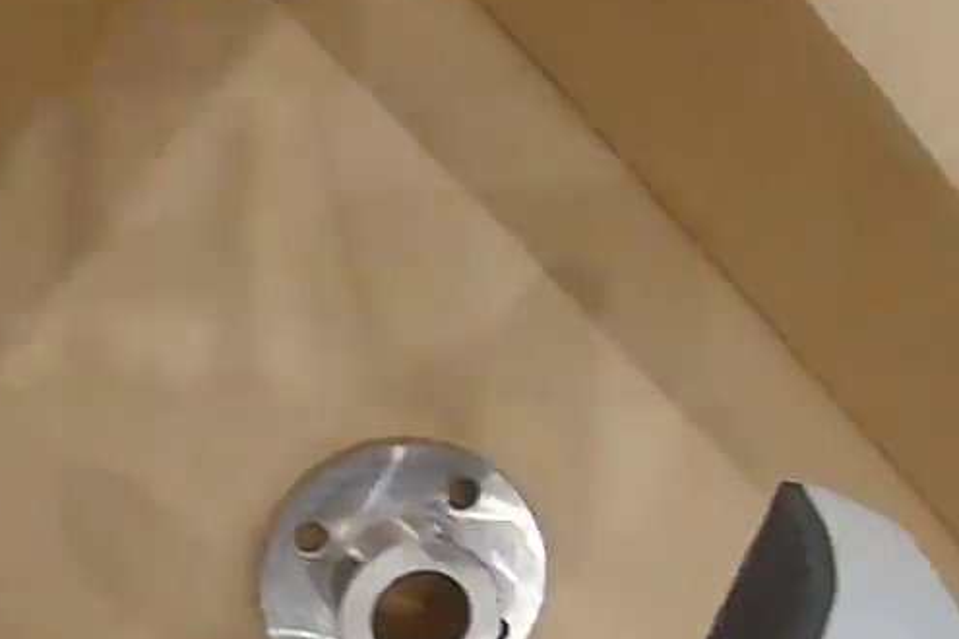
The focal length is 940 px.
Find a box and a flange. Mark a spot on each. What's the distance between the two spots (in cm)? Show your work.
Box: at (349, 45), depth ≈ 17.0 cm
Flange: at (402, 564), depth ≈ 18.6 cm
Offset in the image plane ≈ 9.8 cm
Depth offset = 18.6 − 17.0 = 1.6 cm
Distance = √(offset in the image plane² + depth offset²) = √(9.8² + 1.6²) = 9.9 cm
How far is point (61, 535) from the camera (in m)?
0.189
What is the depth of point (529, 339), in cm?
18.7
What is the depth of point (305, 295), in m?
0.181
